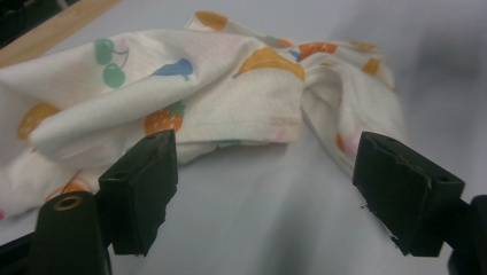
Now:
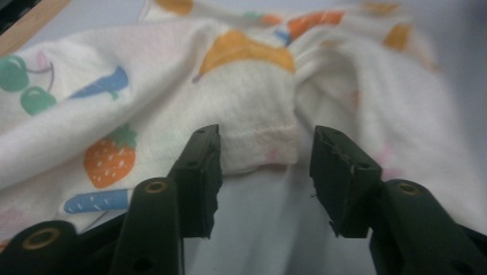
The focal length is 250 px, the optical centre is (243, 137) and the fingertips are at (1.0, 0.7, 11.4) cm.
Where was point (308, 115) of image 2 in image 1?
[306, 111]
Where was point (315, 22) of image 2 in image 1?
[318, 49]
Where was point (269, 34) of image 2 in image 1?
[285, 53]
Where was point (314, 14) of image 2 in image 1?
[317, 43]
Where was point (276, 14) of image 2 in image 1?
[287, 39]
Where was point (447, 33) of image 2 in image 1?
[404, 70]
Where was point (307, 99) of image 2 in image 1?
[307, 100]
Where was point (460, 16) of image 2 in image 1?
[414, 60]
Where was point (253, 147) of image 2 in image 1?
[268, 126]
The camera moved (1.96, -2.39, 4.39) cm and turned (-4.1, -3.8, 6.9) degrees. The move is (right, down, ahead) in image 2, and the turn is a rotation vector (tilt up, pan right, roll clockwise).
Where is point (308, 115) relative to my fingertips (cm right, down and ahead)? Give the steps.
Same point in image 1: (306, 111)
Lens distortion: small
Without the rotation = (306, 111) rotated by (4.1, 3.8, -6.9) degrees = (320, 83)
Parallax in y = 83 - 115 = -32 px
Pixels from centre = 83 - 137 = -54 px
Depth = (focal length × move down - pixels from centre × move ahead) / parallax = (250 × (-2.39) - (-54) × 4.39) / (-32) = (-597.5 - (-237.06)) / (-32) = -360.44 / (-32) = 11.3 cm
Right of the camera = (x - centre x) × depth / focal length = (308 - 243) × 11.3 / 250 = 2.9 cm
Down from the camera = (y - centre y) × depth / focal length = (115 - 137) × 11.3 / 250 = -1.0 cm
Offset = (right, down, depth) - fingertips = (2.9, -1.0, 11.3) - (1.0, 0.7, 11.4) = (1.9, -1.7, -0.1) cm
Between the fingers? maybe
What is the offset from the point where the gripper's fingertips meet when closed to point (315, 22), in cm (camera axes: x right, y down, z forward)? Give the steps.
Same point in image 1: (318, 49)
Lens distortion: small
Without the rotation = (318, 49) rotated by (4.1, 3.8, -6.9) degrees = (326, 16)
Parallax in x = 326 - 315 = 11 px
Pixels from centre = 326 - 243 = 83 px
Depth = (focal length × move right - pixels from centre × move ahead) / parallax = (250 × 1.96 - 83 × 4.39) / 11 = (490 - 364.37) / 11 = 125.63 / 11 = 11.4 cm
Right of the camera = (x - centre x) × depth / focal length = (315 - 243) × 11.4 / 250 = 3.3 cm
Down from the camera = (y - centre y) × depth / focal length = (22 - 137) × 11.4 / 250 = -5.2 cm
Offset = (right, down, depth) - fingertips = (3.3, -5.2, 11.4) - (1.0, 0.7, 11.4) = (2.3, -5.9, 0.0) cm
Between the fingers? no
